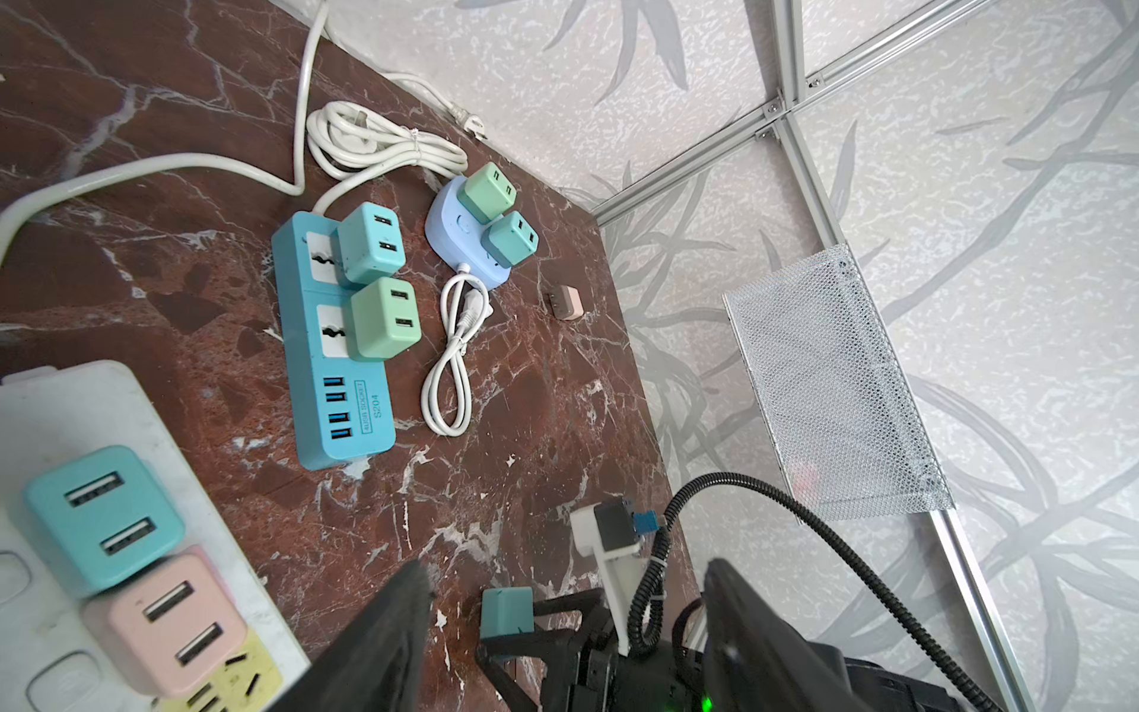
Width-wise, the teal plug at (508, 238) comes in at 50 millimetres.
